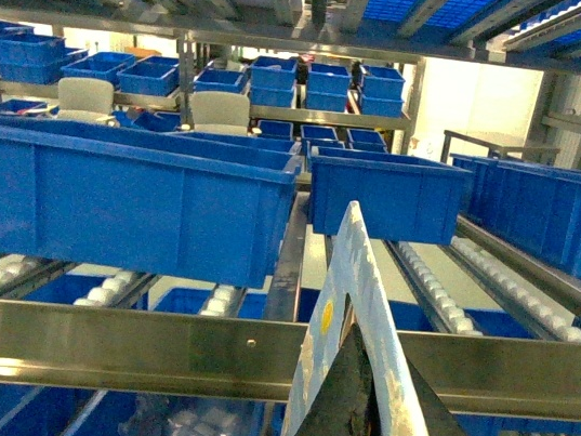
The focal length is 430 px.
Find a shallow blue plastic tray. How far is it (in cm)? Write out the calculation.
Pixel: (419, 213)
Edges: (312, 189), (459, 203)
Size in the image = √((459 - 312)² + (203 - 189)²) = 148 px
Physical size ≈ 31.4 cm
Depth = focal length · physical size / size in the image = 430 · 31.4 / 148 = 91.2 cm
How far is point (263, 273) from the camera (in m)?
0.602
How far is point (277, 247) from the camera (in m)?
0.649
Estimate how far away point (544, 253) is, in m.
0.840
